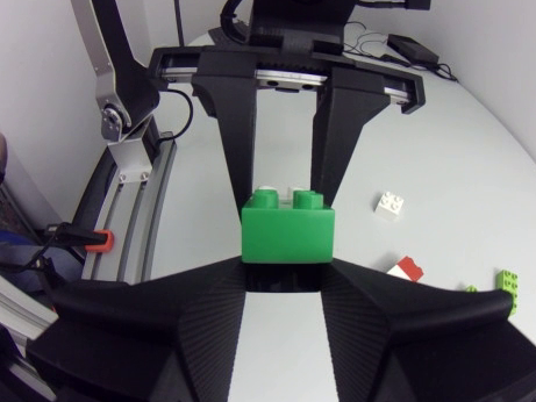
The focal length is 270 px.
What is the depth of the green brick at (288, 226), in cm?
9.4
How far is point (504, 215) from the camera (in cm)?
35.9
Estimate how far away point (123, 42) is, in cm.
23.9
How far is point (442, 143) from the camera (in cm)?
48.5
